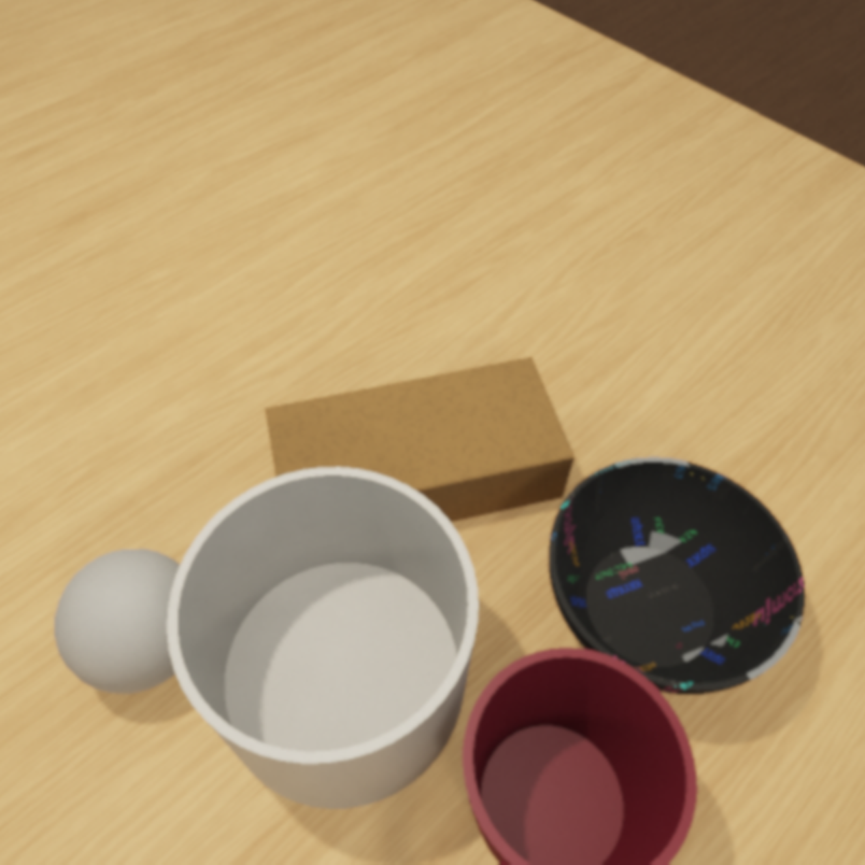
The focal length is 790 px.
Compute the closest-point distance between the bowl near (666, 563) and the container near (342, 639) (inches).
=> 1.5in
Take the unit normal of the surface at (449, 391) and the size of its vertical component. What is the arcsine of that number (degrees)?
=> 90 degrees
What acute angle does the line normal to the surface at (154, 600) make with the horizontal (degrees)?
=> 55 degrees
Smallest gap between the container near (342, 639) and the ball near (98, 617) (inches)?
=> 0.2in
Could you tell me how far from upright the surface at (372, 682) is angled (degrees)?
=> 90 degrees
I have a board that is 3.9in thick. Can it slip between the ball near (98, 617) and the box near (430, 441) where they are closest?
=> no
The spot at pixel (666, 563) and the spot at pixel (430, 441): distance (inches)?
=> 5.0in
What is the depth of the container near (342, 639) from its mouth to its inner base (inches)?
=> 3.1in
